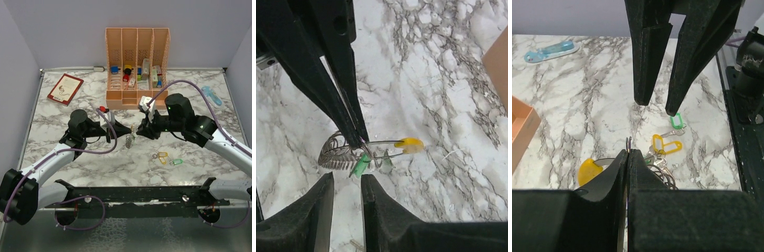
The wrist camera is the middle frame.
> Figure out the distance from the fingertips to the green-headed key at (361, 164). [inches] Round it.
2
